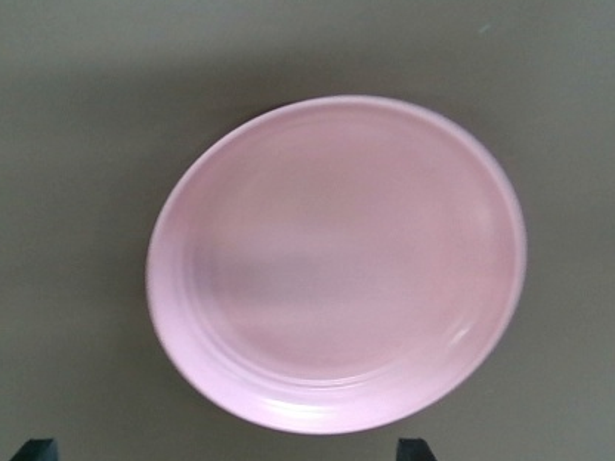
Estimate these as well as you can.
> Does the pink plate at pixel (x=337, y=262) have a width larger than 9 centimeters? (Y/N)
Y
